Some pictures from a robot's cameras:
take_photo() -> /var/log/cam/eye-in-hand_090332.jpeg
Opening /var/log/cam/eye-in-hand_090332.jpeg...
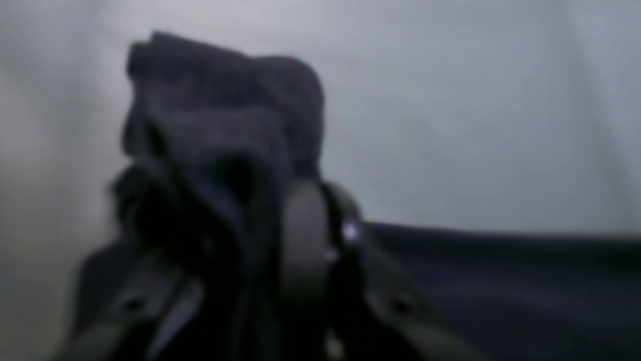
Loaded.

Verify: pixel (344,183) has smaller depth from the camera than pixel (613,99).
Yes.

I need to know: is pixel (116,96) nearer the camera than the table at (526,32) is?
Yes.

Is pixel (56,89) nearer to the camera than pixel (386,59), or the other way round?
Pixel (56,89).

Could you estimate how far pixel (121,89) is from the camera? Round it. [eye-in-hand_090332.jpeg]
10 in.

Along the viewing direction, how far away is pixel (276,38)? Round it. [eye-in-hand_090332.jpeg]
11 in.

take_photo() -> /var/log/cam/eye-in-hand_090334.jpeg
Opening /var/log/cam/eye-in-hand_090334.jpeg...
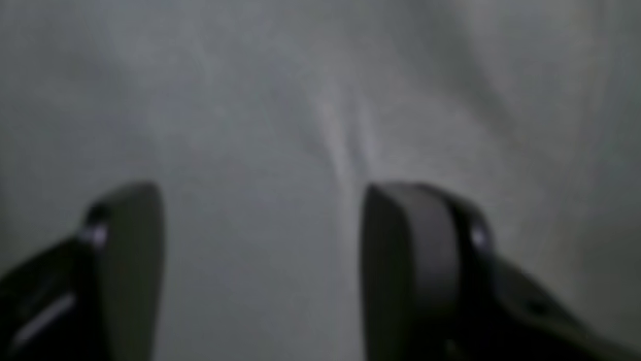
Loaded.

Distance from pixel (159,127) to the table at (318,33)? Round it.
3 in.

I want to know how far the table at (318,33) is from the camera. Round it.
9 in.

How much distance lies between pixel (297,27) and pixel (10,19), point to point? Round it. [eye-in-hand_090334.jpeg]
6 in.

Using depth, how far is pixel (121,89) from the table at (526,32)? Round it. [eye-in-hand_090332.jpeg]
8 in.

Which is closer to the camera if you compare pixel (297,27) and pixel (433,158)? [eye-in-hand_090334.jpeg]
Pixel (433,158).

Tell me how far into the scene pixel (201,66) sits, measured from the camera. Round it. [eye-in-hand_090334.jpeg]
9 in.

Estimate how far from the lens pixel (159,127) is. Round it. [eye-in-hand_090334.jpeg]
9 in.

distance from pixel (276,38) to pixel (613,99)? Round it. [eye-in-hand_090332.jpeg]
6 in.

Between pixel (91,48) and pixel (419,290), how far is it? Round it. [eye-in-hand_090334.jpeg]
9 in.

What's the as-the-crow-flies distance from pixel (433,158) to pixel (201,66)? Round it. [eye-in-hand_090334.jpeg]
4 in.

